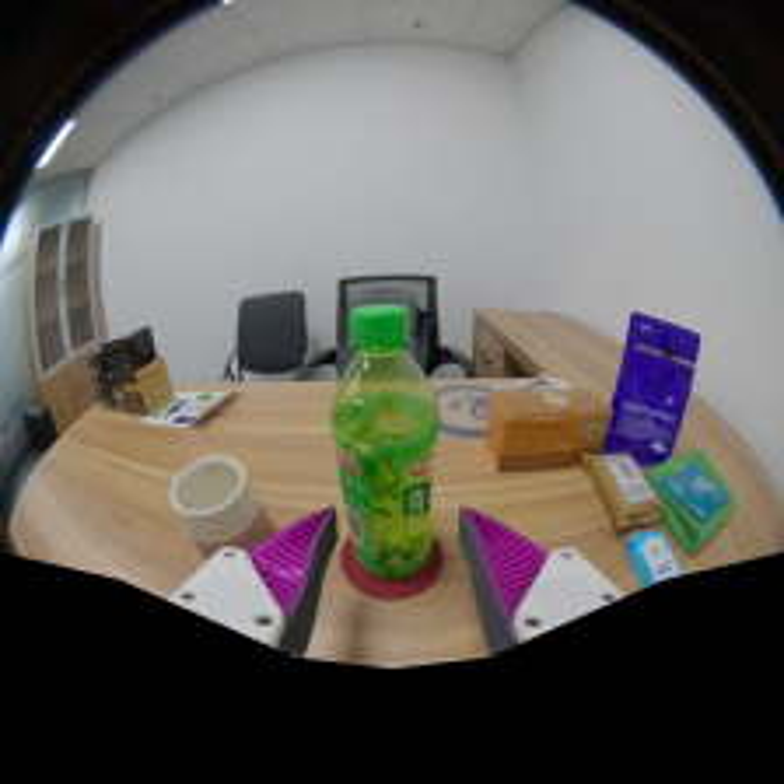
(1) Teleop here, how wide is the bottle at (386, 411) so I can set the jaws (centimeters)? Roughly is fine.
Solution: 5
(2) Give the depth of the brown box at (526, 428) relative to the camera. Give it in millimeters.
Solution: 301
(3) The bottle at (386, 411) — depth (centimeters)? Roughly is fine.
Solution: 14
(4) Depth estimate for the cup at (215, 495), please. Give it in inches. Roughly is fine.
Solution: 9
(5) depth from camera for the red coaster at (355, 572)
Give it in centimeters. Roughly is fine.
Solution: 22
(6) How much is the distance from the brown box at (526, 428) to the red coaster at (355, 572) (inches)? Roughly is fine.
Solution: 9
